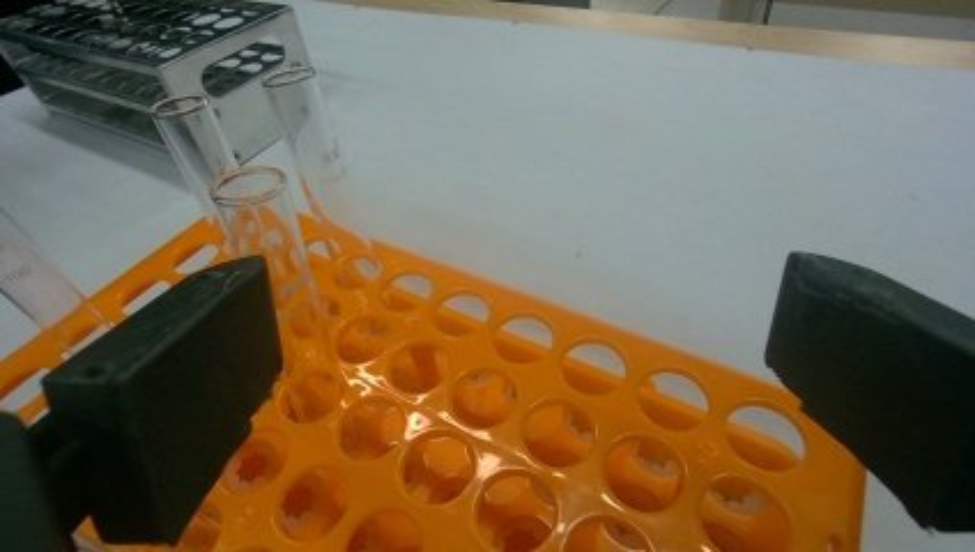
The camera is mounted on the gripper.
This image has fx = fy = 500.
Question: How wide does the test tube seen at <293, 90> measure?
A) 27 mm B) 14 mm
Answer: B) 14 mm

